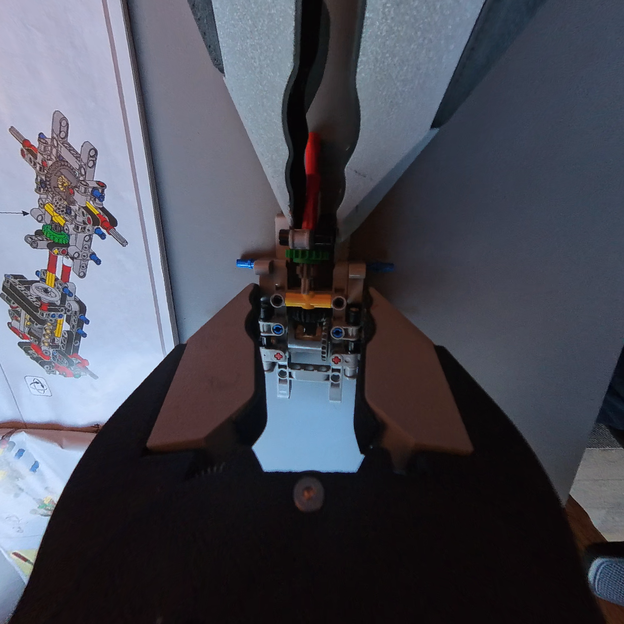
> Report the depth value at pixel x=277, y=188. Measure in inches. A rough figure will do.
4
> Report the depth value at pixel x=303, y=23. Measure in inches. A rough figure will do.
3
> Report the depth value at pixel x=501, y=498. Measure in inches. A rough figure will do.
2
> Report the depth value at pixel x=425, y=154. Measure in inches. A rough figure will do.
5
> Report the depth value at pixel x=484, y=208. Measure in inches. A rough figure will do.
6
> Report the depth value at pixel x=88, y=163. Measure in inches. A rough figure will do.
5
